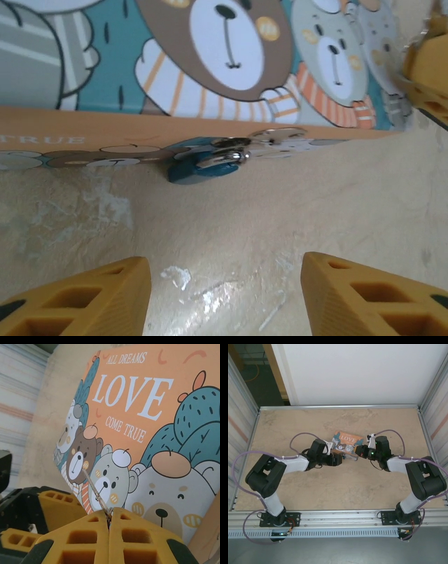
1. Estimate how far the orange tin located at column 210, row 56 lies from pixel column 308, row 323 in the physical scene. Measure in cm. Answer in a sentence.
From pixel column 308, row 323 to the orange tin located at column 210, row 56 it is 17.0 centimetres.
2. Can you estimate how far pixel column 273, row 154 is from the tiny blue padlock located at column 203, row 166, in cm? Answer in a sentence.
The straight-line distance between the tiny blue padlock located at column 203, row 166 and pixel column 273, row 154 is 5.6 centimetres.
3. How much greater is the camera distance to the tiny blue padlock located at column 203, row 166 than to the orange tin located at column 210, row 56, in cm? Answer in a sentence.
Along the viewing axis, the tiny blue padlock located at column 203, row 166 lies beyond the orange tin located at column 210, row 56 by 4.7 centimetres.
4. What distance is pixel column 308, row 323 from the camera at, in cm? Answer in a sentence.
In camera coordinates, pixel column 308, row 323 has a depth of 16.7 centimetres.
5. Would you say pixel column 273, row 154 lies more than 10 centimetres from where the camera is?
Yes.
